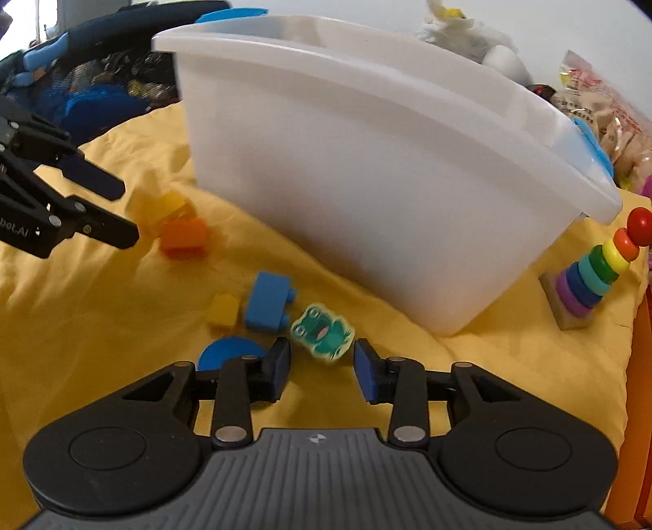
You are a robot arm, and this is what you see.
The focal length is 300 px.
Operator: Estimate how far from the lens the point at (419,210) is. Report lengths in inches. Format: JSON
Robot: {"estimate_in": 4.8}
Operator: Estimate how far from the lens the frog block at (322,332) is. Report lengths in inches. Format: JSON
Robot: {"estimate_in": 5.4}
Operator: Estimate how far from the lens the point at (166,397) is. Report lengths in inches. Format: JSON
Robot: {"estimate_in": 2.6}
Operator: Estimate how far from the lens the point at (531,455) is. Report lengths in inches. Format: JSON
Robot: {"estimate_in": 1.7}
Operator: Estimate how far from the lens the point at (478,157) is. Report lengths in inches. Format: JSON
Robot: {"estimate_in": 3.5}
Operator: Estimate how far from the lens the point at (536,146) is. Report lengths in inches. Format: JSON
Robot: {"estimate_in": 2.7}
